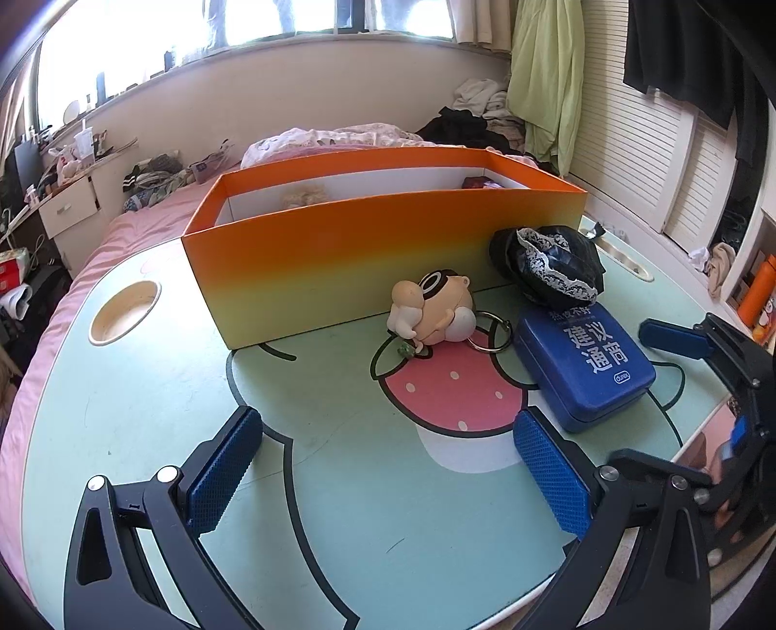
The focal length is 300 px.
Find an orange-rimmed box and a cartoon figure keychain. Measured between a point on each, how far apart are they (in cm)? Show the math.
Orange-rimmed box: pixel (273, 272), depth ≈ 10.9 cm
Cartoon figure keychain: pixel (432, 311), depth ≈ 11.2 cm
Offset across the image ≈ 6.2 cm
Depth offset = 11.2 − 10.9 = 0.3 cm
Distance = √(offset across the image² + depth offset²) = √(6.2² + 0.3²) = 6.2 cm
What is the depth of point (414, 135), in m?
0.714
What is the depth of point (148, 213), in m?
0.663
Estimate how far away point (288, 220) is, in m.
0.097
